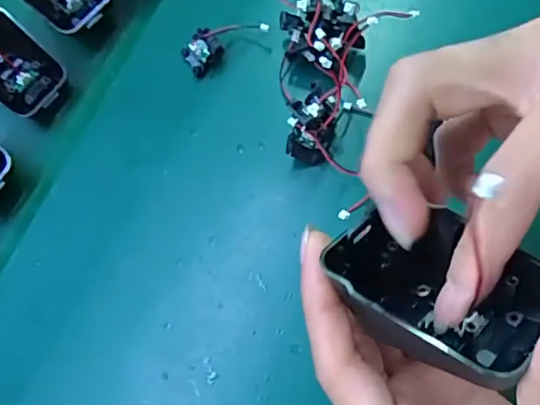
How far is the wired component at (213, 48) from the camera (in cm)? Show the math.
Opposite edges: (194, 77), (267, 24)
Physical size: about 5.5 cm
Size in pixels = sqrt((267 - 194)^2 + (77 - 24)^2) = 90 px
Focal length: about 530 px
Depth = focal length * physical size / size in pixels = 530 * 5.5 / 90 = 32.4 cm
